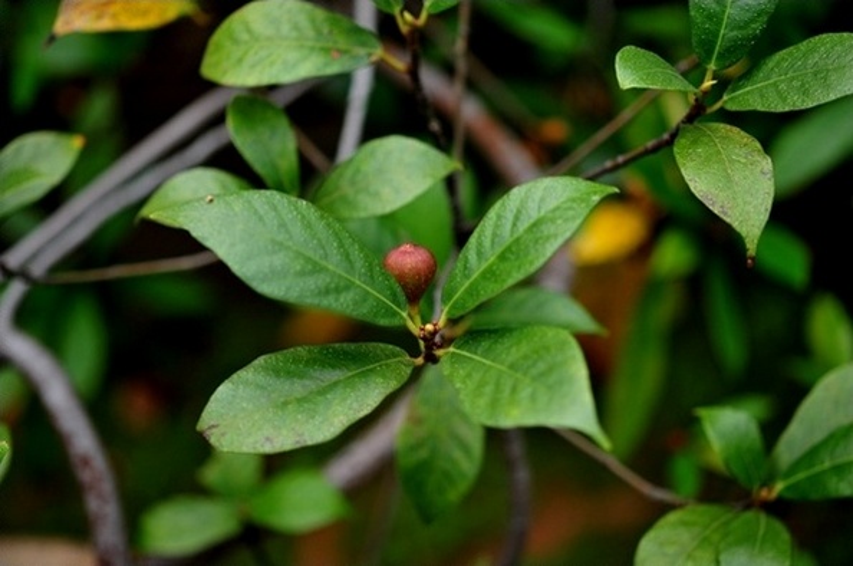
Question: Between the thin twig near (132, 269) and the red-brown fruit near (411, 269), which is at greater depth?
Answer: the thin twig

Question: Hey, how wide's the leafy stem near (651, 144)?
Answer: 0.3cm

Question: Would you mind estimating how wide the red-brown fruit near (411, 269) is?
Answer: 1.3cm

